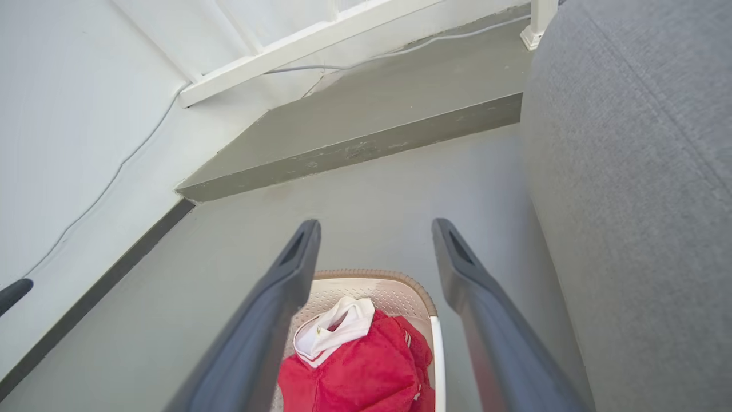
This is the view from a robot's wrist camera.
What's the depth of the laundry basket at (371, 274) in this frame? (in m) 0.351
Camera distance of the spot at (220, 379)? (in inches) 2.1
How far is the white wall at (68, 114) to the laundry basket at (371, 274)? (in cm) 74.8
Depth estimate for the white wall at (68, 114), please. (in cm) 57.9
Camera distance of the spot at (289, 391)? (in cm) 36.5
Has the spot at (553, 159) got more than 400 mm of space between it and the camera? No
